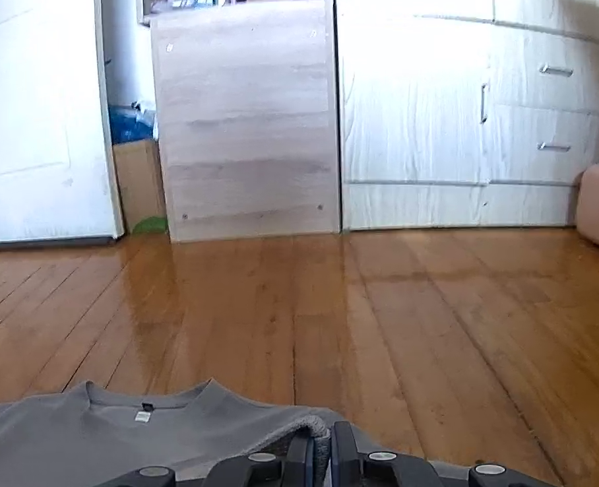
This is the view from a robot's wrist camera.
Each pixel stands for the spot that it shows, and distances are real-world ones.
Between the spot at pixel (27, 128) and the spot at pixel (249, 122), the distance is 2.3ft.
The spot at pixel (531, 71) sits 3.7ft from the camera.
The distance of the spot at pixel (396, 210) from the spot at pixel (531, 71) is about 1.7ft.
